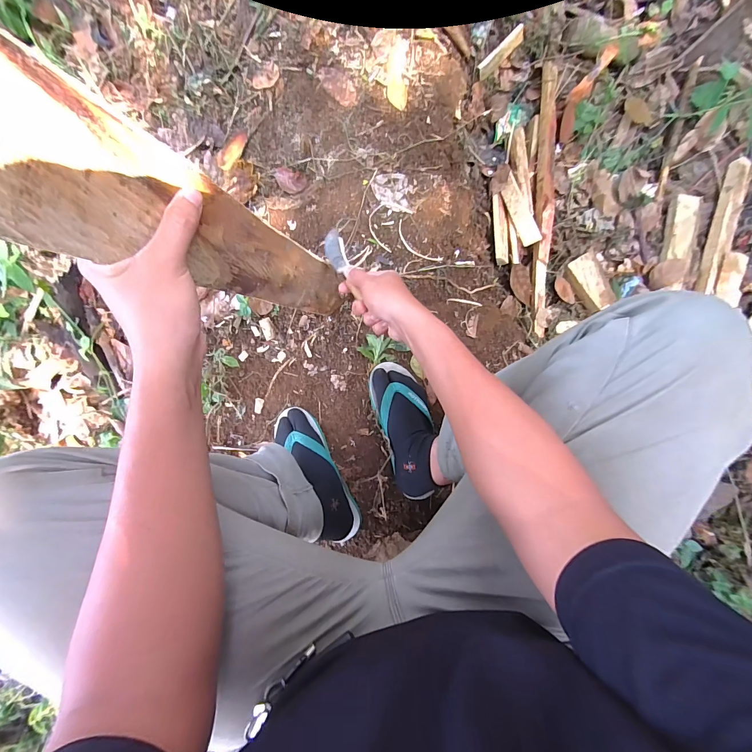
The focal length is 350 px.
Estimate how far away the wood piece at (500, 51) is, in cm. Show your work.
Opposite edges: (524, 30), (478, 76)
True size ≈ 16.1 cm
Apparent size = √((524 − 478)² + (76 − 30)²) = 65 px
Distance = focal length × true size ÷ apparent size = 350 × 16.1 ÷ 65 = 86.7 cm
